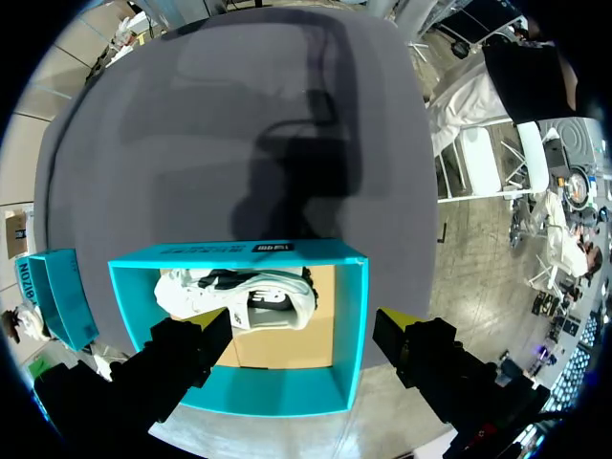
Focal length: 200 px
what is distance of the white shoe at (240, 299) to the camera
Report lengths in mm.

Roughly 252 millimeters from the viewpoint.

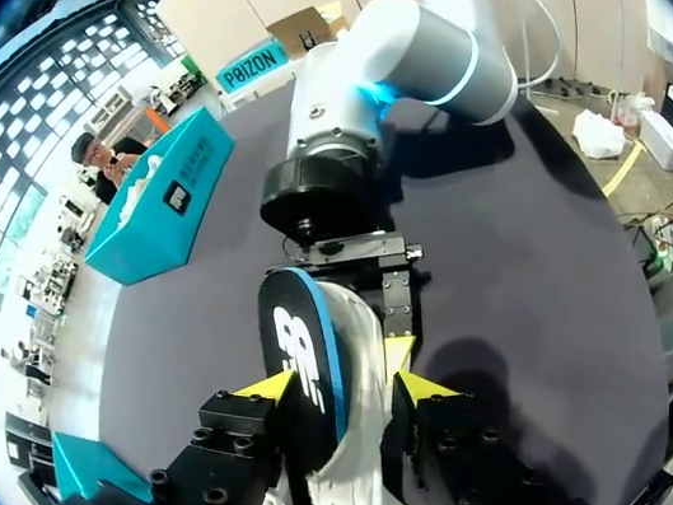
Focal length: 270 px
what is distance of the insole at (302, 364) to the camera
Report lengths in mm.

Roughly 115 millimeters from the viewpoint.

